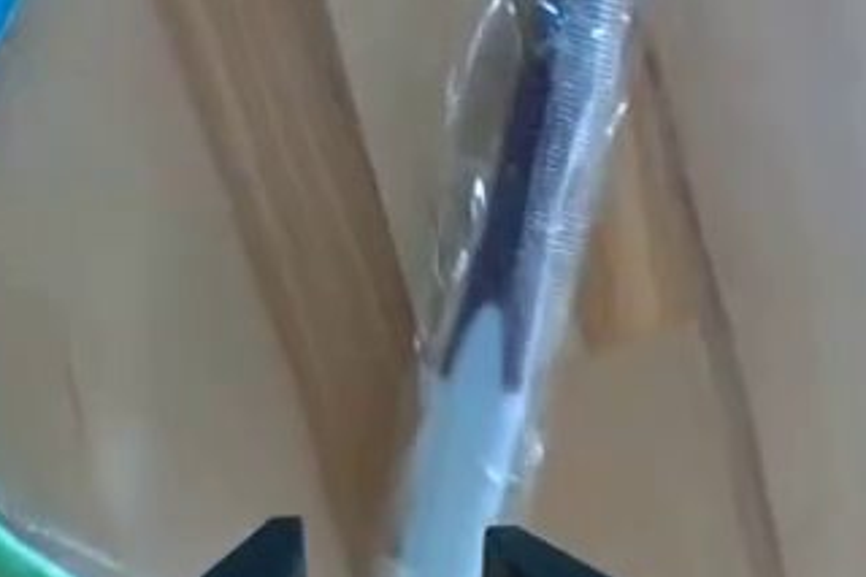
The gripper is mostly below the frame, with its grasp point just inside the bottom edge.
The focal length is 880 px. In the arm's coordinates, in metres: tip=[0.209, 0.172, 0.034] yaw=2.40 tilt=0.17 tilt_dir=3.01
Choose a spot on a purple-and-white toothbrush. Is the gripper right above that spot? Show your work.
Purple-and-white toothbrush: at (507, 315)
Where the gripper would land: (354, 475)
Error right in the picture ≈ 0.021 m
Error up in the picture ≈ 0.026 m
Picture right, in the arm's axes = (cos(yaw), sin(yaw)) = (cos(2.40), sin(2.40)) = (-0.737, 0.675)
Picture up, in the arm's axes = (-sin(yaw), cos(yaw)) = (-0.675, -0.737)
Move = error right × picture right + error up × picture up = 0.021 × (-0.737, 0.675) + 0.026 × (-0.675, -0.737) = (-0.033, -0.005) m
New position = tip + move = (0.209, 0.172) + (-0.033, -0.005) = (0.176, 0.167) m
Distance to move = √((-0.033)² + (-0.005)²) = 0.033 m
Lined up (within 0.02 m)? 0.033 ≥ 0.02, so no
